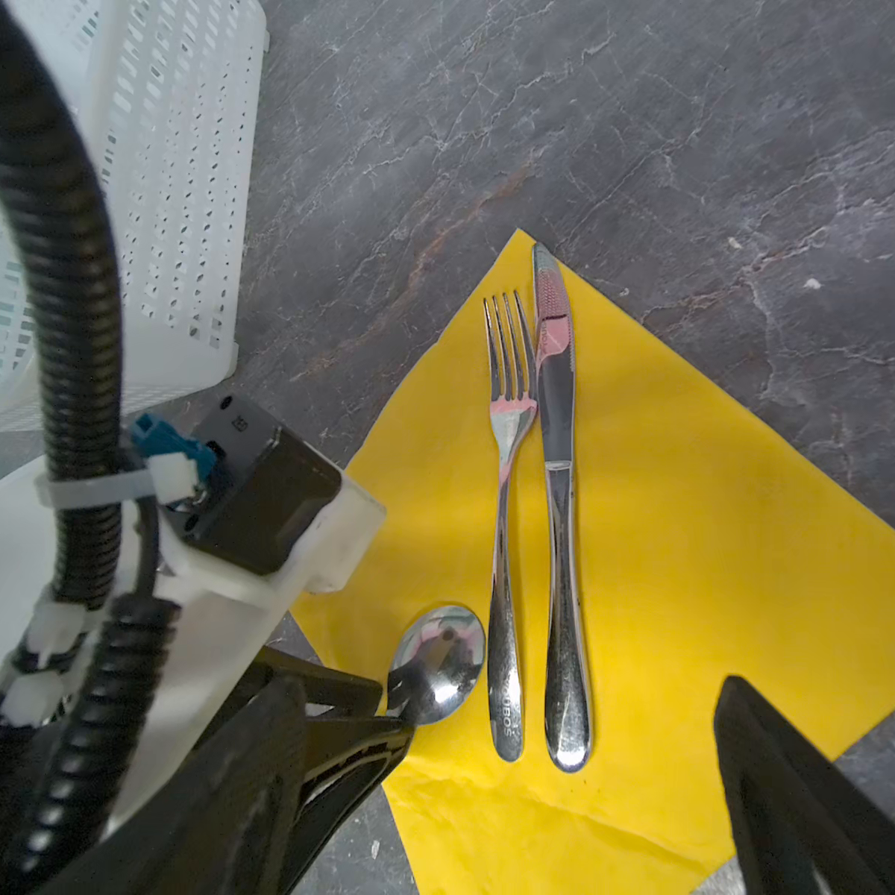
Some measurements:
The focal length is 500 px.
How far is the spoon located at (439, 657) displaced sideways from the gripper fingers? Report lengths in inches. Answer: left by 1
fingertips to the knife located at (568, 691), forward component along the approach axis only? Report lengths in inches. Leave out the unit. Answer: 2
What's the along-axis gap between the gripper tips and the spoon located at (439, 657)? Report lengths in inches. Leave out the unit. Answer: 3
The fork located at (509, 356): how far in front of the fingers, along the direction the hand points? Report lengths in inches. Leave out the unit. Answer: 6
Whether the white perforated basket located at (156, 66) is to the gripper's right. Yes or no? Answer: No
How far ahead of your fingertips is the white perforated basket located at (156, 66), counting only the way the gripper faces? Report lengths in inches. Leave out the unit. Answer: 11
what's the side-to-side gap from the fingers to the knife located at (568, 691)
Report lengths in inches. Answer: right by 1
